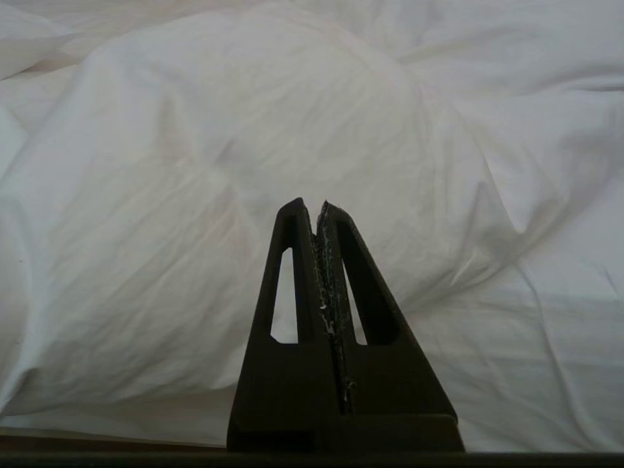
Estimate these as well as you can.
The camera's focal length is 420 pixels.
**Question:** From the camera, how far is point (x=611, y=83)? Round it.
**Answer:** 37 centimeters

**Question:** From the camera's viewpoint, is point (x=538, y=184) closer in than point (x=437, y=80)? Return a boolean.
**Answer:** True

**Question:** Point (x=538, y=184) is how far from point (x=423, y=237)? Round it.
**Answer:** 10 centimeters

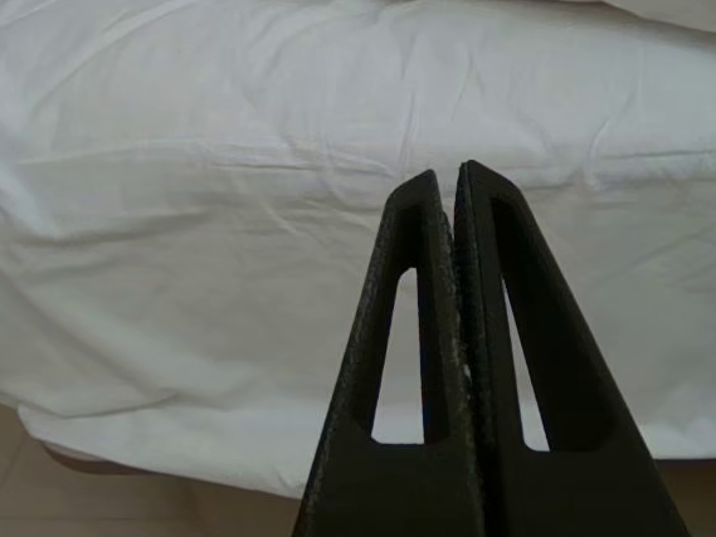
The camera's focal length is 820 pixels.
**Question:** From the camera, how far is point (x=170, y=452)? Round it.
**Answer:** 61 centimeters

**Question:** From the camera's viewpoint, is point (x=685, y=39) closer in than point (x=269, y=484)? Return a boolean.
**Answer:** True

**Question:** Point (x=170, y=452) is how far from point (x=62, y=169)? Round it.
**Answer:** 22 centimeters

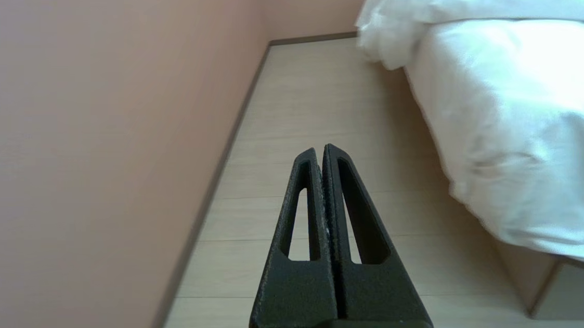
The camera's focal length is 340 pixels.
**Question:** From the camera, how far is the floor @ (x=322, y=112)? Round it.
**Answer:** 162 centimeters

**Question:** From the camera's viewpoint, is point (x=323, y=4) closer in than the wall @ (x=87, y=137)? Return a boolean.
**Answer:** False

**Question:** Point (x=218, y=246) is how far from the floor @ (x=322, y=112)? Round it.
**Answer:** 86 centimeters

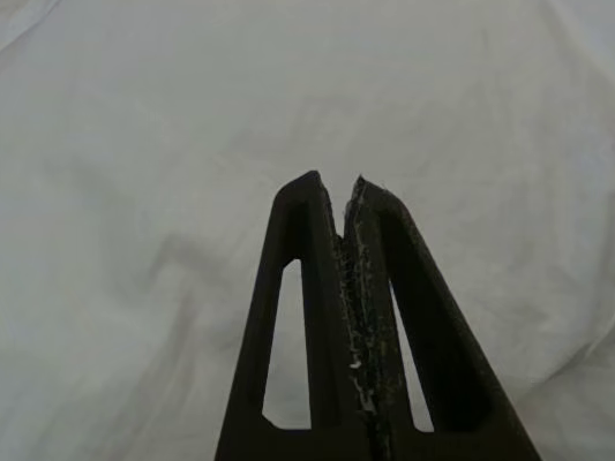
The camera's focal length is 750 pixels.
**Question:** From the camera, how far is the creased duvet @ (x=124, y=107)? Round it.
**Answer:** 28 centimeters

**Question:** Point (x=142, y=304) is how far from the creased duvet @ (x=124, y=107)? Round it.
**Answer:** 8 centimeters

